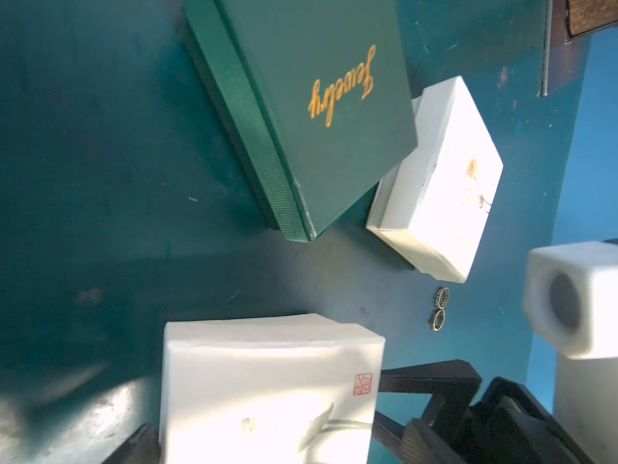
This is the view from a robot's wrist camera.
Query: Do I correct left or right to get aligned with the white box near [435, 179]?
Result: Relative to the gripper, the white box near [435, 179] is on the right.
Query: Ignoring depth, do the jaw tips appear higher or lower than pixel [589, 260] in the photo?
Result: In the photo, the jaw tips appear lower than pixel [589, 260].
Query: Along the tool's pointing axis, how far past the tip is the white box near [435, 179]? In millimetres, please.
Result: Only counting the approach direction, the white box near [435, 179] is forward of the fingertip plane by 93mm.
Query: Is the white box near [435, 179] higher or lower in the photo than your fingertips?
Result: The white box near [435, 179] is higher in the photo.
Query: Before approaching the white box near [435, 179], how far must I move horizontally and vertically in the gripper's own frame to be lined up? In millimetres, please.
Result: The alignment correction needed for the white box near [435, 179] in the gripper's own frame is 84mm right and 57mm up.
